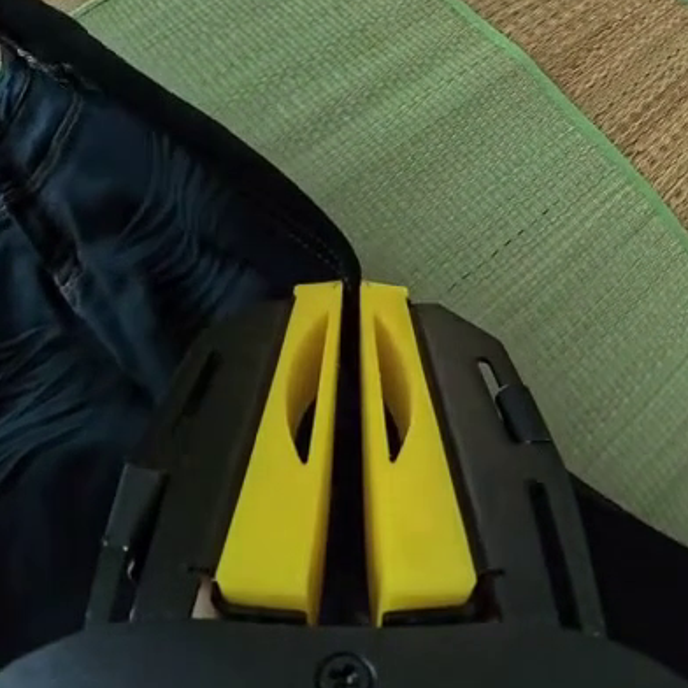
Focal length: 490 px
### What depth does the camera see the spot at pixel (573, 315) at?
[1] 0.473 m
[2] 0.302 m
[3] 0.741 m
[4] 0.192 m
2

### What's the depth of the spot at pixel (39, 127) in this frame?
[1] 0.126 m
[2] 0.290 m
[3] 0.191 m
2

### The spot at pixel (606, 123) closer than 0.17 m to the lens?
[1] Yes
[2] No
2

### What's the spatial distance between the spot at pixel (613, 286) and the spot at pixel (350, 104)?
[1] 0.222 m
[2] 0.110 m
1

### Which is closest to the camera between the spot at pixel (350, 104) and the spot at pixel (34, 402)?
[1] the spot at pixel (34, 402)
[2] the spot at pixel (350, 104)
1

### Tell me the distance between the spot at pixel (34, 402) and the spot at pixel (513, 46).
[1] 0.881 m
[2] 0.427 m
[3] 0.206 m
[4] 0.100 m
2

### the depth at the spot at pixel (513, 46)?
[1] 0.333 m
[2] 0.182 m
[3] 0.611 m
1

